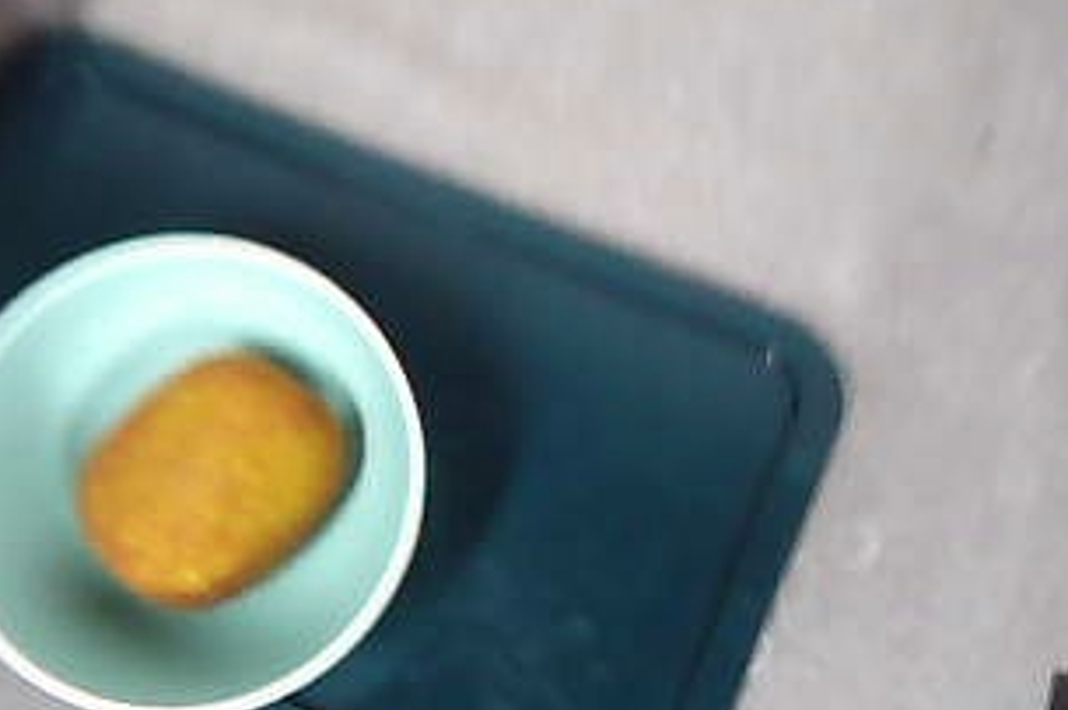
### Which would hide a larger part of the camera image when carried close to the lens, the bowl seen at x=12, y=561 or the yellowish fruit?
the bowl

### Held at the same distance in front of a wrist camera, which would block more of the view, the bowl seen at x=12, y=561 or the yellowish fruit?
the bowl

